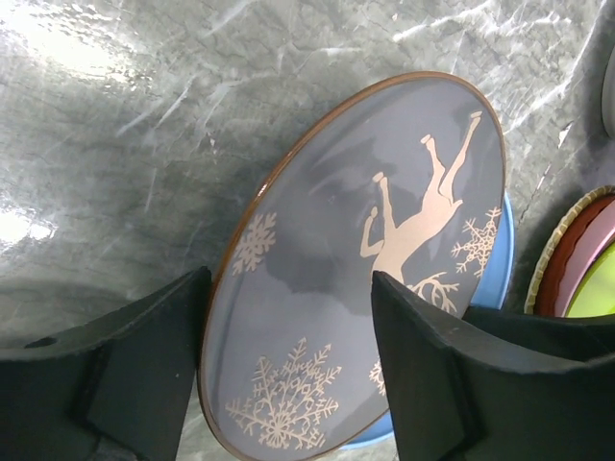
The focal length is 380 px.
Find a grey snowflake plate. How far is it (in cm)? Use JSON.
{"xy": [389, 187], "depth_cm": 18.5}
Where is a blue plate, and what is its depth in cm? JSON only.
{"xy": [490, 295], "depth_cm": 27.3}
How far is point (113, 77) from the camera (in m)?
0.146
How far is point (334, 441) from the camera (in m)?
0.225
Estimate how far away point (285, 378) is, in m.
0.189
